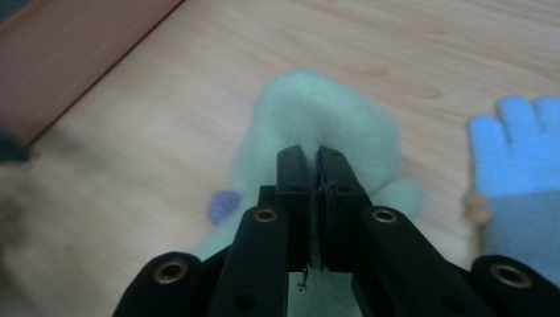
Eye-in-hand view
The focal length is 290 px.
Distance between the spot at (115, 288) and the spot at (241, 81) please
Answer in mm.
163 millimetres
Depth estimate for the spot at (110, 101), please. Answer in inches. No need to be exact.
9 inches
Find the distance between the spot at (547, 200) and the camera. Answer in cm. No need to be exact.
16 centimetres
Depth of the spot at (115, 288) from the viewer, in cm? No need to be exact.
16 centimetres
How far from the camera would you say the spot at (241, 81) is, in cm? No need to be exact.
23 centimetres
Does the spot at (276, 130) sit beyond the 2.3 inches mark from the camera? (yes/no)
yes
